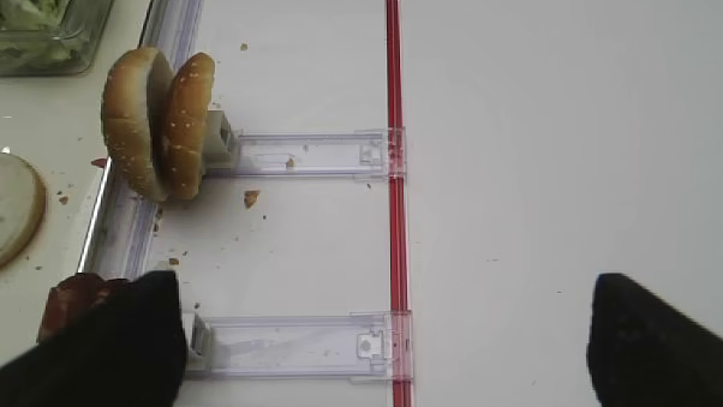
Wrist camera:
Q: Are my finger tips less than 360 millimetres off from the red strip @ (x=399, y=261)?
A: Yes
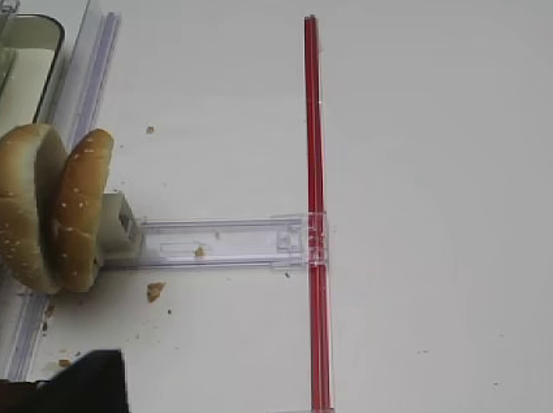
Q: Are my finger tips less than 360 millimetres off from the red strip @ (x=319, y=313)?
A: Yes
